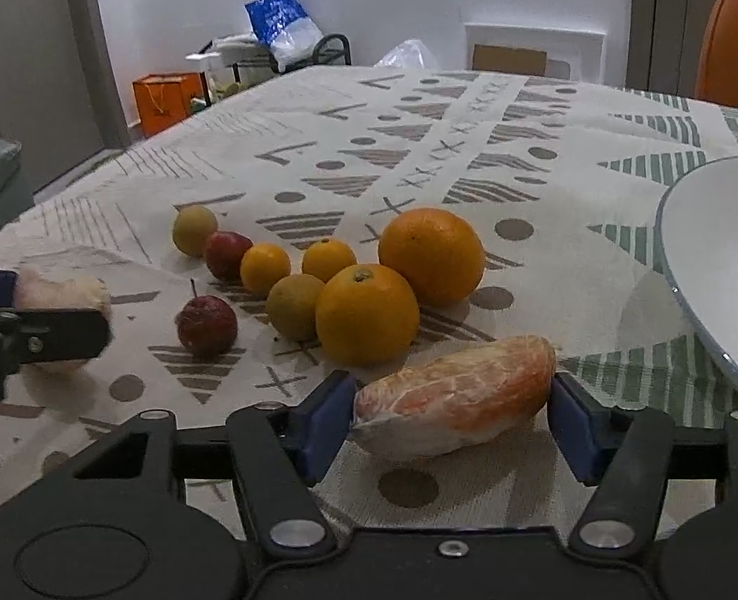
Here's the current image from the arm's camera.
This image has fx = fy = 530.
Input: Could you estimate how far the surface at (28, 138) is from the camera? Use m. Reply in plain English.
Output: Along the camera's viewing axis, the surface at (28, 138) is 2.076 m out.
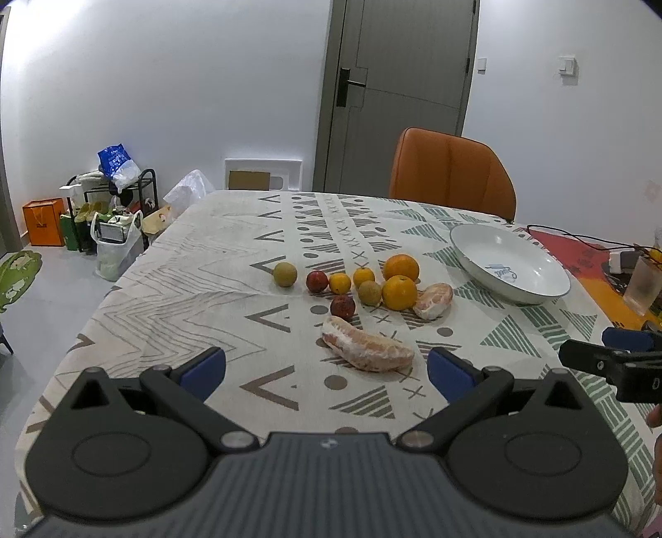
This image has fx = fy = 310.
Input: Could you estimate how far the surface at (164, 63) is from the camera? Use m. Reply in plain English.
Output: Along the camera's viewing axis, the surface at (164, 63) is 1.255 m out.
